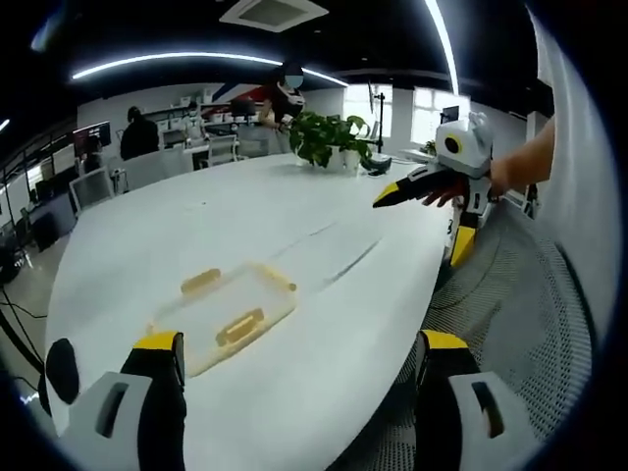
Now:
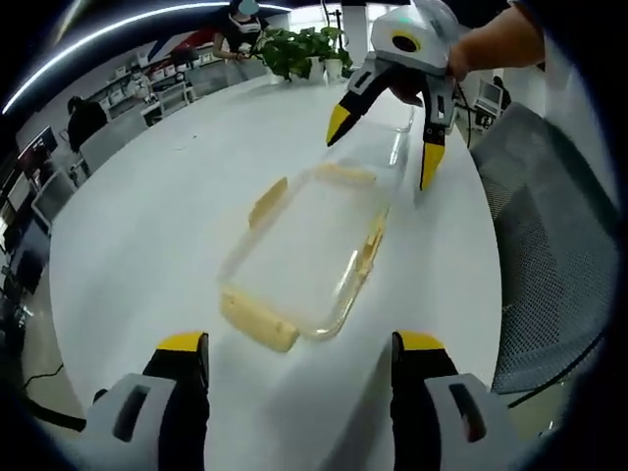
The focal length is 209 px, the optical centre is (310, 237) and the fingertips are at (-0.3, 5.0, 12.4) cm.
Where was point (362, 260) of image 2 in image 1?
[226, 342]
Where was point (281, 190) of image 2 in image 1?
[212, 276]
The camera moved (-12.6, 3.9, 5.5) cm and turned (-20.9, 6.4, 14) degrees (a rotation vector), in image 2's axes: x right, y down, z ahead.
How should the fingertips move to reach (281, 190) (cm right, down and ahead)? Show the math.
Same point in image 1: (212, 276)
Lens distortion: too large to triangulate
Depth: about 20.1 cm
Right of the camera = (x - centre x) * depth / focal length = (281 - 310) * 20.1 / 209 = -2.8 cm
Down from the camera = (y - centre y) * depth / focal length = (190 - 237) * 20.1 / 209 = -4.5 cm
Offset = (right, down, depth) - fingertips = (-2.8, -4.5, 20.1) - (-0.3, 5.0, 12.4) = (-2.5, -9.5, 7.7) cm
Between the fingers? no
